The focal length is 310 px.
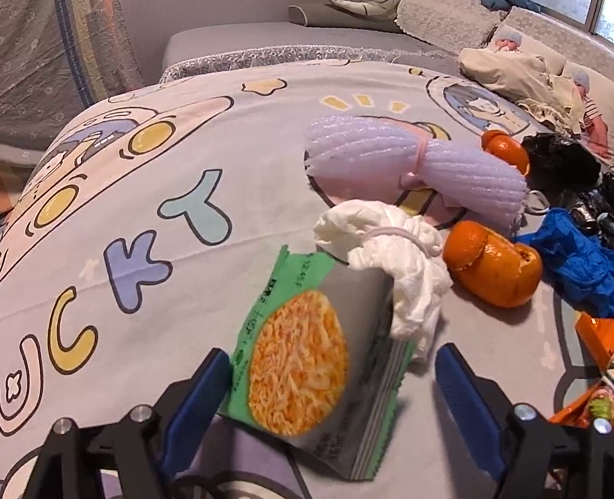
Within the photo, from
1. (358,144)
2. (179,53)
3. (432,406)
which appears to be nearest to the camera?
(432,406)

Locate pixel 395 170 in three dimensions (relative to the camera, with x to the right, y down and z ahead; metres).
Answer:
(0.054, -0.050, 0.181)

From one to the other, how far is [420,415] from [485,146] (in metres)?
0.255

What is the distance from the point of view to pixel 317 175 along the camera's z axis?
0.652 ft

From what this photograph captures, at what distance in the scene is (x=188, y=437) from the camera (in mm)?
71

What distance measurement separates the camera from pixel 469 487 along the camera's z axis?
8.5cm

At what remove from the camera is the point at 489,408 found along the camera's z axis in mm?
65

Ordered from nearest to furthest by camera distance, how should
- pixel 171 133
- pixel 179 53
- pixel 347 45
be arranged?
pixel 171 133
pixel 179 53
pixel 347 45

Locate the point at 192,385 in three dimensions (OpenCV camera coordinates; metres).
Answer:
(-0.038, 0.042, 0.086)

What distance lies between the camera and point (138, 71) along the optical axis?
1.216m

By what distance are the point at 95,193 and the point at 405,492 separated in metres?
0.272

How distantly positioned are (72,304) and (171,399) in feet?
0.368

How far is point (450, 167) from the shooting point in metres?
0.167

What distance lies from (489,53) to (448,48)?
69.7 centimetres

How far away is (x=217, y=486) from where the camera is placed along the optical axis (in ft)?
0.286

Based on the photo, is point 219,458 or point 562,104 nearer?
point 219,458

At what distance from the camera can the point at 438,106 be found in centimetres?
32.7

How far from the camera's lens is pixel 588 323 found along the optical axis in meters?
0.123

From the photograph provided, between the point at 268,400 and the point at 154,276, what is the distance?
97mm

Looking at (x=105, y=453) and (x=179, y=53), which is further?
(x=179, y=53)

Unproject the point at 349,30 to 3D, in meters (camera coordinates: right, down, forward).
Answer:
(0.217, -1.303, 1.449)

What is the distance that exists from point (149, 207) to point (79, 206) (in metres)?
0.072

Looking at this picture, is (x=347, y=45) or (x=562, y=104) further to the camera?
(x=347, y=45)
